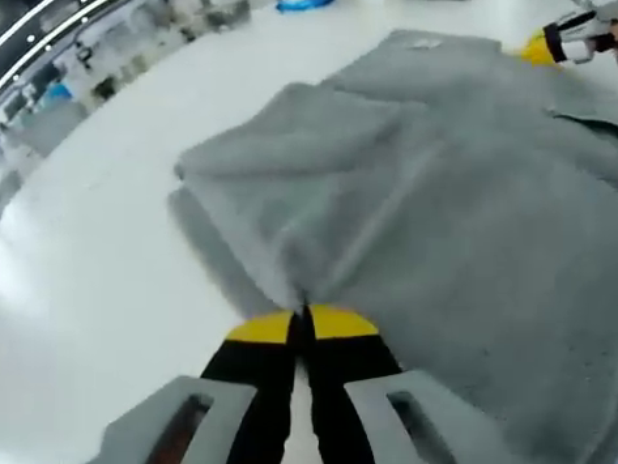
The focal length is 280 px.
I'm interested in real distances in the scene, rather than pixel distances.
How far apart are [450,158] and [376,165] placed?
48 millimetres

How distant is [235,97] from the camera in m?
0.314

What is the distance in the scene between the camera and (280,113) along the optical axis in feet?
0.728

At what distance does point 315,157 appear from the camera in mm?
178

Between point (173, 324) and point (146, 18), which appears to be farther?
point (146, 18)

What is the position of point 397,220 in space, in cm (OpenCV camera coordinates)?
(4.8, -0.6, 14.6)

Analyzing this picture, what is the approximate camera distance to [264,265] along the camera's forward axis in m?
0.147

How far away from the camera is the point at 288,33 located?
1.483ft

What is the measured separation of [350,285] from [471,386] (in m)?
0.079

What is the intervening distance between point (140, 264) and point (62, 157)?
629mm

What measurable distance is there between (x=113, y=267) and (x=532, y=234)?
0.303m

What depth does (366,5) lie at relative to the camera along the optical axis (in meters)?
0.473

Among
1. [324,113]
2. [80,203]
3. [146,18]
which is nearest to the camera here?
[324,113]

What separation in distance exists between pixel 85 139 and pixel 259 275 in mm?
665

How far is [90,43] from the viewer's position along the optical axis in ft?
9.990

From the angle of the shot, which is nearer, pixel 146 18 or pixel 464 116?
pixel 464 116

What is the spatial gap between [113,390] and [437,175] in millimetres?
250

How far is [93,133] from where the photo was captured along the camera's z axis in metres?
0.481

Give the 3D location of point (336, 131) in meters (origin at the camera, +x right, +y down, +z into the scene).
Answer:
(0.020, -0.070, 0.186)

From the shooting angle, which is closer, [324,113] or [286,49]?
[324,113]

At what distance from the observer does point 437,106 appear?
0.613 ft

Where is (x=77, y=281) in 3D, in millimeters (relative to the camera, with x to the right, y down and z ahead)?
(-222, 59, 199)

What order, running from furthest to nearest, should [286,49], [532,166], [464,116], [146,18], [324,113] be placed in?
[146,18], [286,49], [324,113], [464,116], [532,166]
